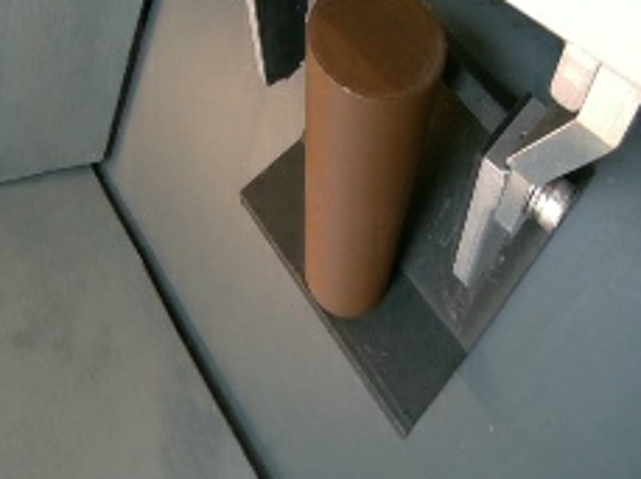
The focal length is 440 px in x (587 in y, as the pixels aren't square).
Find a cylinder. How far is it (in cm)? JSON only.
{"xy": [376, 54], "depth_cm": 12.1}
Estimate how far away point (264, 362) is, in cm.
27.7
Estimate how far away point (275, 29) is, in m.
0.15
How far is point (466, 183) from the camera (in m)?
0.19
